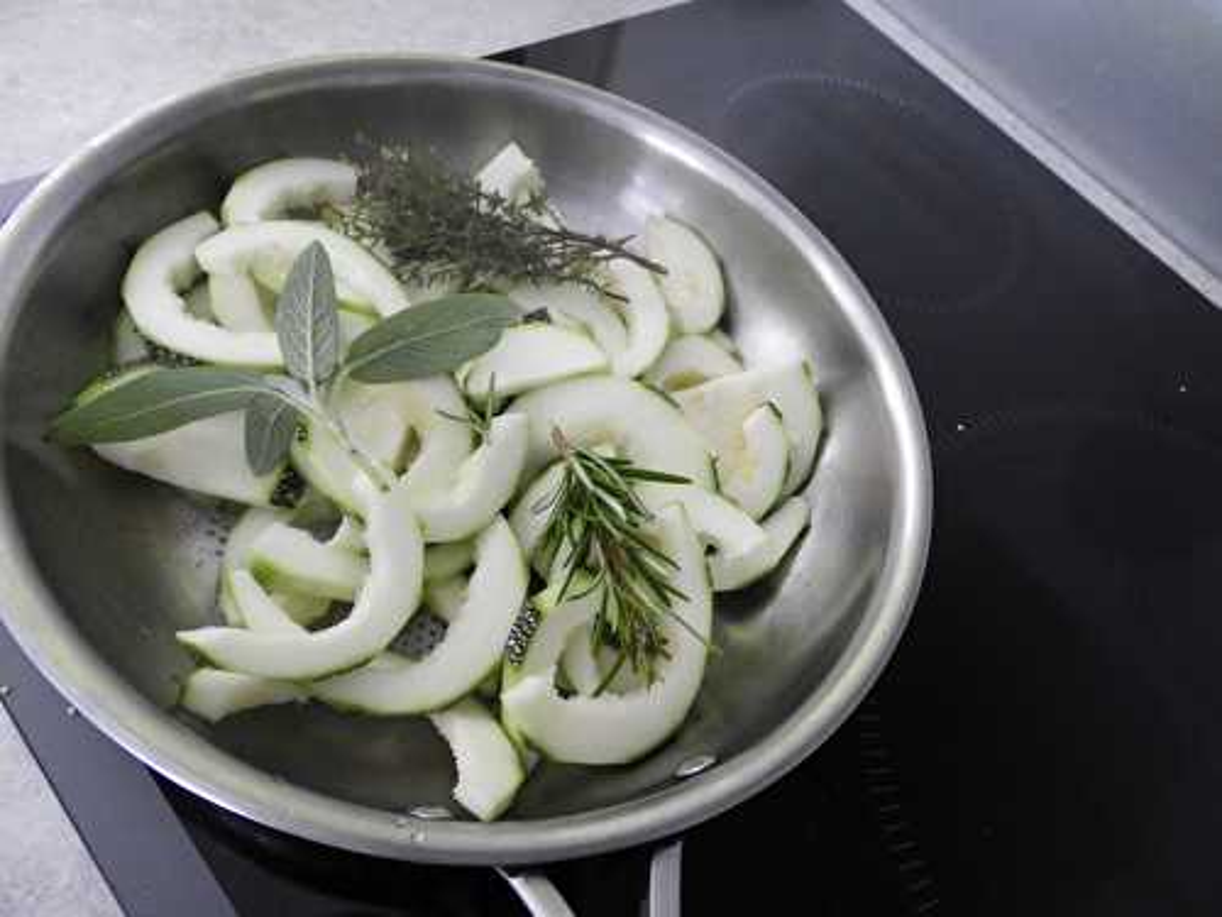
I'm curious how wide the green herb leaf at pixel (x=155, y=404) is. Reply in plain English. Just about 1.7 centimetres.
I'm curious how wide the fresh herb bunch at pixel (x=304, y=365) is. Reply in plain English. Just about 6.7 centimetres.
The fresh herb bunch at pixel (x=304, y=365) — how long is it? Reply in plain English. Roughly 13.7 centimetres at its longest.
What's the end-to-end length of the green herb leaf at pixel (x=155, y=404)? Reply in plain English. Maybe 6.0 centimetres.
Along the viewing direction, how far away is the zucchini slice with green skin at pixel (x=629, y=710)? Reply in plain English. 53.1 centimetres from the camera.
